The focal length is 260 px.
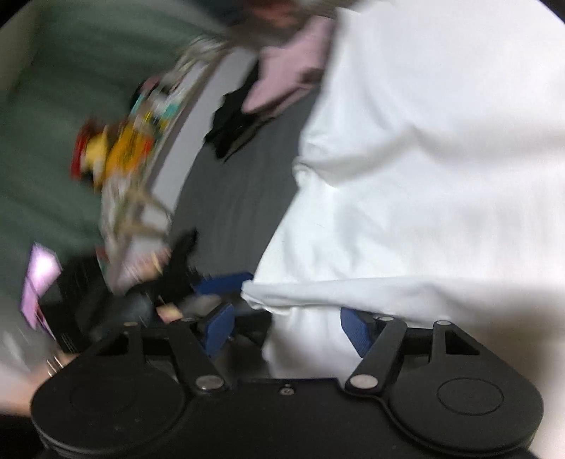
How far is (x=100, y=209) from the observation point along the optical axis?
1074mm

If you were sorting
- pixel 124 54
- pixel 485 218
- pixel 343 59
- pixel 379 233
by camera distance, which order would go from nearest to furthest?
pixel 485 218 → pixel 379 233 → pixel 343 59 → pixel 124 54

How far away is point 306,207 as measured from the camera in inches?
7.48

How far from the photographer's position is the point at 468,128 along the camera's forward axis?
0.112m

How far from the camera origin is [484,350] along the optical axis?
59 millimetres

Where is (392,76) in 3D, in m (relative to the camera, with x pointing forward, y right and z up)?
(0.176, 0.091, 0.146)

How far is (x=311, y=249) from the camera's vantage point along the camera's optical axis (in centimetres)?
17.5

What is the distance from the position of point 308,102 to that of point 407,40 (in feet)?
0.514

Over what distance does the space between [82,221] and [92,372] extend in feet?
4.525

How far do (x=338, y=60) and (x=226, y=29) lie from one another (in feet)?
3.961

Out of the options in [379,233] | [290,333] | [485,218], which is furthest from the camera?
[290,333]

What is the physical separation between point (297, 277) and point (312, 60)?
27.0 cm

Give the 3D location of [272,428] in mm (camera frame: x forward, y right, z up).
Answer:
(42, -3, -35)

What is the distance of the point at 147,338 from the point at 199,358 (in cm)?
2.5

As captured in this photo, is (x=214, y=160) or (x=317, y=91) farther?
(x=214, y=160)

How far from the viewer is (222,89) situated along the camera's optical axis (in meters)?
0.995

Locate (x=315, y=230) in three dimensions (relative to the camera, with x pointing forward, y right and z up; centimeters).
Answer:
(18.0, 2.0, 1.1)

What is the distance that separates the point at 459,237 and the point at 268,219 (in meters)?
0.204

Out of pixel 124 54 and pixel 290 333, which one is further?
pixel 124 54

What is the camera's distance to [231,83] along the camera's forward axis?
1023 mm

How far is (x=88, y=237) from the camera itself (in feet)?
3.322

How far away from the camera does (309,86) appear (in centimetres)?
29.9
